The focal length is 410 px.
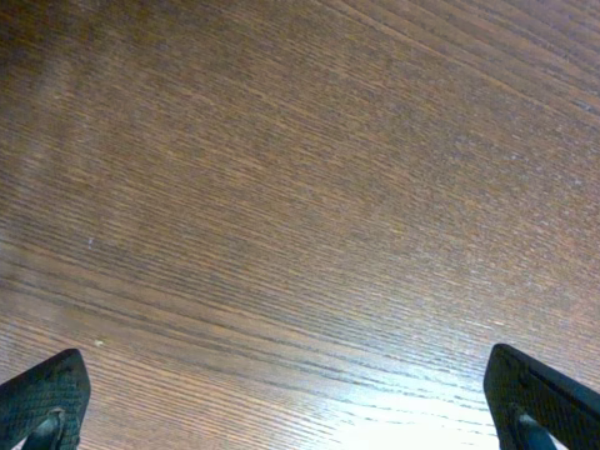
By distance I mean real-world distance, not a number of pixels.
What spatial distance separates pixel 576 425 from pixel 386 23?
0.165 meters

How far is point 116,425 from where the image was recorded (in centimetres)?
18.7

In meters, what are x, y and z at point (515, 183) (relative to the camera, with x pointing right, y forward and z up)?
(0.102, 0.193, 0.020)

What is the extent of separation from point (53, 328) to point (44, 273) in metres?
0.026

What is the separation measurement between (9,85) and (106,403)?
0.482ft

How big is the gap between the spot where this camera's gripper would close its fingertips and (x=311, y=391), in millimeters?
111

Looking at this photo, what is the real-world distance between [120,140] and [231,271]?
7.5cm

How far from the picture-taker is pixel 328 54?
0.584 ft

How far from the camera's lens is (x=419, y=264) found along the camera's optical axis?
0.634ft

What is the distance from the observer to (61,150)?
172 mm

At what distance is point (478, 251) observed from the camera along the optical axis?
0.196 metres

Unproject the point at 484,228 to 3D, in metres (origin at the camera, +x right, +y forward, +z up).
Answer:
(0.087, 0.194, -0.001)

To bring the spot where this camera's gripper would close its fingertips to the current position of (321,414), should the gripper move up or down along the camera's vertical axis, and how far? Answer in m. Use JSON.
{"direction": "down", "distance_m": 0.058}

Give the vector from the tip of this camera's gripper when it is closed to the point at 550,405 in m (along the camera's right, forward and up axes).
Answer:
(0.049, -0.021, 0.001)

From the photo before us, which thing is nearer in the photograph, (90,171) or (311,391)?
(90,171)

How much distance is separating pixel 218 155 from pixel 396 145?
0.081 m

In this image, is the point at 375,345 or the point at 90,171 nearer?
the point at 90,171

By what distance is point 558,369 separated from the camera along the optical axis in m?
0.207

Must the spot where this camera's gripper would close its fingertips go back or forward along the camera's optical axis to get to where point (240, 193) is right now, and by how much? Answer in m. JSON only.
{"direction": "forward", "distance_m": 0.086}

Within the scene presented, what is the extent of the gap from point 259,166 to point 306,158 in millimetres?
22

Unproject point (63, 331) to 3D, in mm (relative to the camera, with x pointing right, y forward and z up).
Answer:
(-107, 180, -48)

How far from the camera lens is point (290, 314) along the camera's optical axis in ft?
0.622

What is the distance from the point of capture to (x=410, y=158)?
0.613 feet

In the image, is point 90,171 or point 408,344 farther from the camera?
point 408,344

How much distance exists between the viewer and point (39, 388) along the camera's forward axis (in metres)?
0.076
